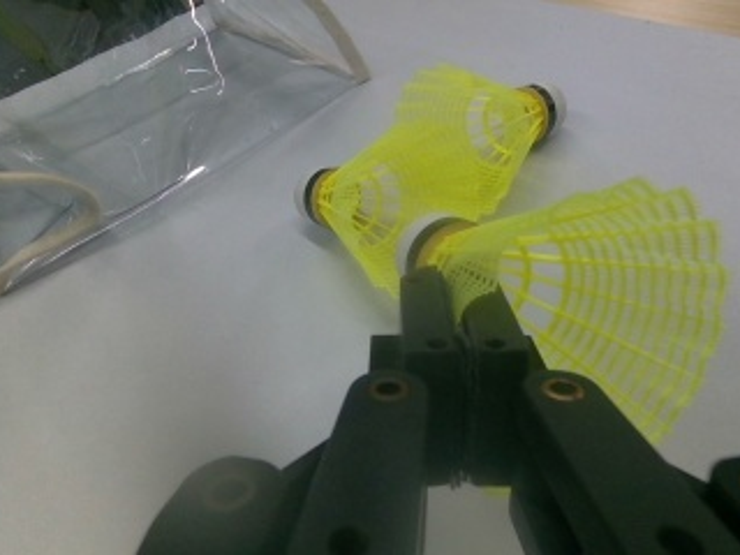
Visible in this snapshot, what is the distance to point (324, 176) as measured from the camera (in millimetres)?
219

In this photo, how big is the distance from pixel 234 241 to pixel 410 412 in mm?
197

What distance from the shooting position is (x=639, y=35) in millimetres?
286

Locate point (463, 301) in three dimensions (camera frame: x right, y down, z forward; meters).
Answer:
(0.020, 0.005, 0.104)

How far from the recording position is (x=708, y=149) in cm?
21.4

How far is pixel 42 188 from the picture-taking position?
31.9cm

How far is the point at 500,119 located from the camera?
7.84 inches

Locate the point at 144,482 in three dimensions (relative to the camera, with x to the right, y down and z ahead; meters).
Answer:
(-0.076, 0.069, 0.174)

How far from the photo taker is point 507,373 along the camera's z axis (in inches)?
3.08

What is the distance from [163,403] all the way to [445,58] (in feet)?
0.854

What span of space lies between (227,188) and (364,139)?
79mm

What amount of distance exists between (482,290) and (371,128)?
0.201 meters

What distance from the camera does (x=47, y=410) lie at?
8.07 inches

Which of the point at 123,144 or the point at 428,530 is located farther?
the point at 123,144

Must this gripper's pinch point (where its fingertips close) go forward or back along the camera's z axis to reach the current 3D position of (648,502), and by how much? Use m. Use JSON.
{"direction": "back", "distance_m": 0.063}

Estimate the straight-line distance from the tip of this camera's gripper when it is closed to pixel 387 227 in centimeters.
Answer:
9.3

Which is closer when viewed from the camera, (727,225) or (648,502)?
(648,502)

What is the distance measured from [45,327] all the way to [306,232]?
5.00 inches

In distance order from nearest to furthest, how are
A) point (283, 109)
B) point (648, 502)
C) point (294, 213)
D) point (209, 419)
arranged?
point (648, 502)
point (209, 419)
point (294, 213)
point (283, 109)

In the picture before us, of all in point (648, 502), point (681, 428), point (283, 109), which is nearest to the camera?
point (648, 502)

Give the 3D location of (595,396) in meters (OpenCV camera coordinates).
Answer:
(0.031, 0.017, 0.068)

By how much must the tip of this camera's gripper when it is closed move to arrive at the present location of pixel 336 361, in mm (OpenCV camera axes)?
(-28, 25, 76)

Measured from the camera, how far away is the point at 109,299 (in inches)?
9.48

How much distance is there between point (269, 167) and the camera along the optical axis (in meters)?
0.284

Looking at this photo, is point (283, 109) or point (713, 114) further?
point (283, 109)

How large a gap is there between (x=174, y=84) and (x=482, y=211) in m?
0.291

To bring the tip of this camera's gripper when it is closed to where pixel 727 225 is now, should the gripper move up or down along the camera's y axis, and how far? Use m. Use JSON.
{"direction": "up", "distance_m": 0.026}
